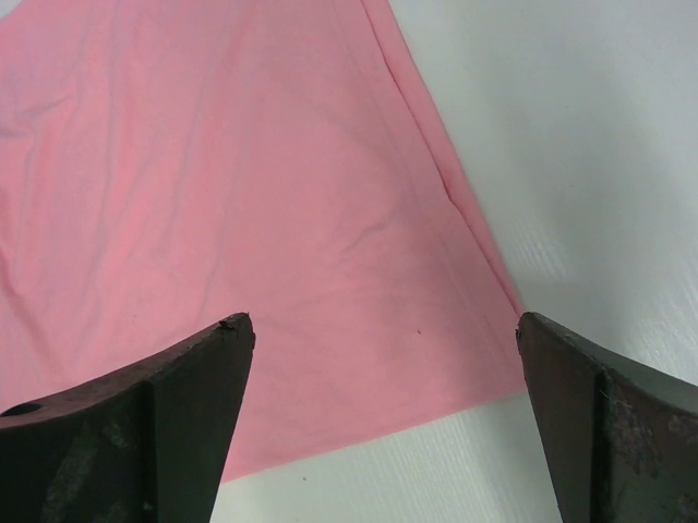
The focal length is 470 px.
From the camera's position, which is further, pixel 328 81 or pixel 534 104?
pixel 328 81

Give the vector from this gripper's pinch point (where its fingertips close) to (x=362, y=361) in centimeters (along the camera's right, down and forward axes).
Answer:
(-0.3, 4.2, 14.2)

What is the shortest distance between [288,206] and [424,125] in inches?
4.03

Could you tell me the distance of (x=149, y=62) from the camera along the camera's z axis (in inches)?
14.45

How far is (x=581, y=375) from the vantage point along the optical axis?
9.7cm

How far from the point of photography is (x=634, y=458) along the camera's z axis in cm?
7.6

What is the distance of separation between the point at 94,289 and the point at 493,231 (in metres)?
0.32

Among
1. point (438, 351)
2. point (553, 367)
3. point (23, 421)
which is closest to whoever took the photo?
point (23, 421)

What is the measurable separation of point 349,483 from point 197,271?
0.585 ft

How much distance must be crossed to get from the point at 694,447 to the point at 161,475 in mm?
91

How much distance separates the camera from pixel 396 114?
0.922ft

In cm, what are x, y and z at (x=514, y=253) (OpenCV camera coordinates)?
(9.1, -0.5, 25.2)

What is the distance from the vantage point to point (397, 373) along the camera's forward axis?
0.28 m

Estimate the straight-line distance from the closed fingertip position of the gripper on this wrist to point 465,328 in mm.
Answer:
128

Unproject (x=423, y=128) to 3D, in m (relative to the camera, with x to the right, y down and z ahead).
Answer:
(0.044, -0.078, 0.274)

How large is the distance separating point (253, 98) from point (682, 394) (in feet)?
1.01

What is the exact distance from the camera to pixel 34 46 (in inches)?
16.75

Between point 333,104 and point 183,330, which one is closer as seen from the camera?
point 333,104

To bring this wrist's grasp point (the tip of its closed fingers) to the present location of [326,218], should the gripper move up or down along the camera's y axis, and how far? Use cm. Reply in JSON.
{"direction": "up", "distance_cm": 4.7}

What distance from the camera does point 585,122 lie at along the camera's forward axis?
23.6 cm

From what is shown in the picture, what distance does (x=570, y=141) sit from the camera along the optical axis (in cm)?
23.9

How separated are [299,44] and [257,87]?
40mm

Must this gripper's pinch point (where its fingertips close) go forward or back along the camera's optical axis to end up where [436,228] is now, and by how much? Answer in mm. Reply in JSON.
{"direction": "forward", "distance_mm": 122}

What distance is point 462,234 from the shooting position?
0.866ft

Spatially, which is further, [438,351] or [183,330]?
[183,330]

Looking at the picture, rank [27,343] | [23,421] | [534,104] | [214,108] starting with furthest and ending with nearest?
1. [27,343]
2. [214,108]
3. [534,104]
4. [23,421]

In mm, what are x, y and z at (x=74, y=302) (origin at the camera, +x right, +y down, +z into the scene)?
(-224, 34, 404)
